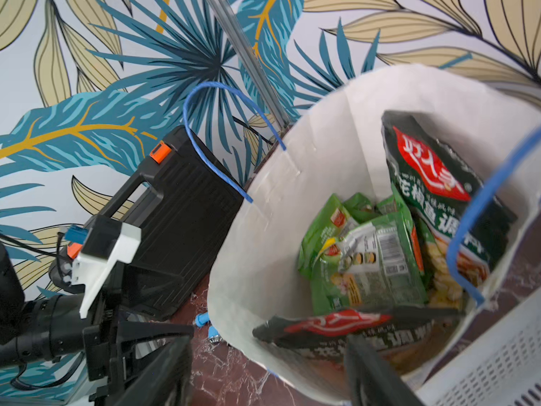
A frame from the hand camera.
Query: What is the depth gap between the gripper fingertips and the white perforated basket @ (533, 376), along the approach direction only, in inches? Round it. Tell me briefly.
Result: Something like 4 inches.
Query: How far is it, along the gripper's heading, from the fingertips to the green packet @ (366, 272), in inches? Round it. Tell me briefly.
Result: 8 inches in the pointing direction.
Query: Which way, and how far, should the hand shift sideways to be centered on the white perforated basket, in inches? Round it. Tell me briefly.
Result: It's 12 inches right.
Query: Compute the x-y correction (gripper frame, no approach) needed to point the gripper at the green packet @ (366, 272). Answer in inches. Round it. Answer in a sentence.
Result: It's 5 inches right and 5 inches down in the gripper's frame.
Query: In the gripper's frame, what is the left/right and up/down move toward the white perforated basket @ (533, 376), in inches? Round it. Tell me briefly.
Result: The gripper should go 12 inches right and 8 inches down.
